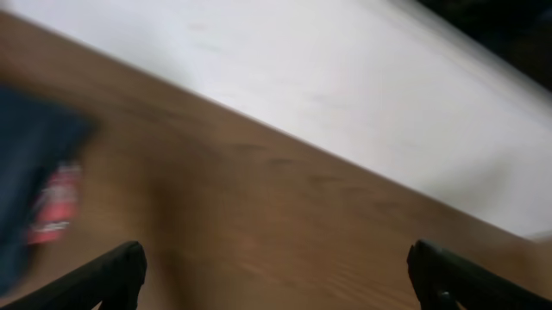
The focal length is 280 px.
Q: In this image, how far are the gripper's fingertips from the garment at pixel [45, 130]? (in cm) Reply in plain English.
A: Straight-line range from the fingertips to the garment at pixel [45, 130]: 37.9 cm.
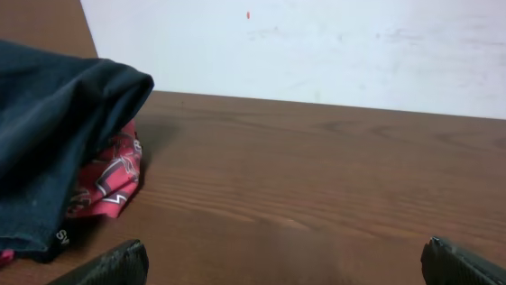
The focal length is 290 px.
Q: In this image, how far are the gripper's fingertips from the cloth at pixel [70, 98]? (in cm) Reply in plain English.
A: Straight-line range from the fingertips to the cloth at pixel [70, 98]: 29.0 cm.
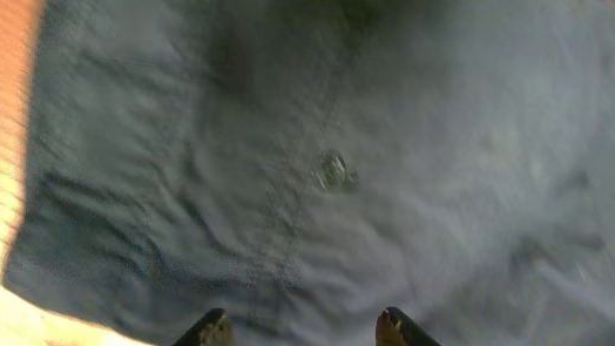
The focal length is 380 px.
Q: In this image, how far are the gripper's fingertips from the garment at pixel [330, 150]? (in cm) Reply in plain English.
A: Straight-line range from the fingertips to the garment at pixel [330, 150]: 12.3 cm.
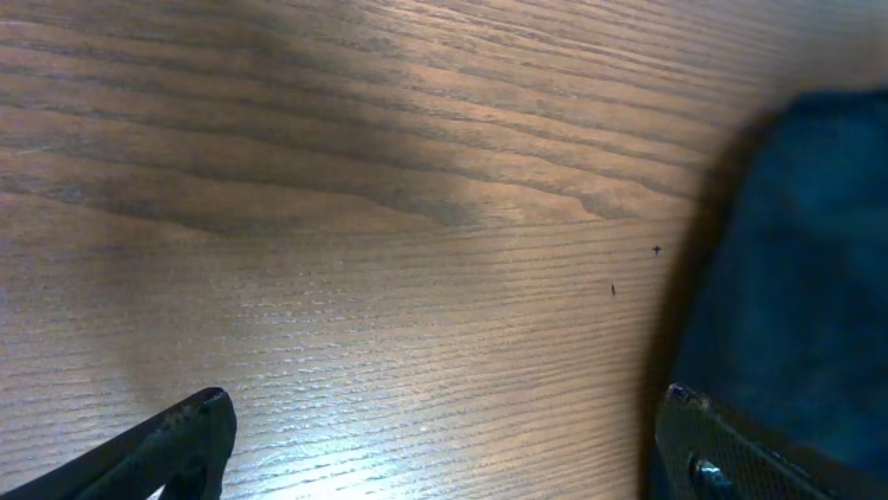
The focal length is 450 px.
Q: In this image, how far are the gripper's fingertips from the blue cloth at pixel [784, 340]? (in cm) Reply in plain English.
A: Straight-line range from the fingertips to the blue cloth: 19.8 cm.
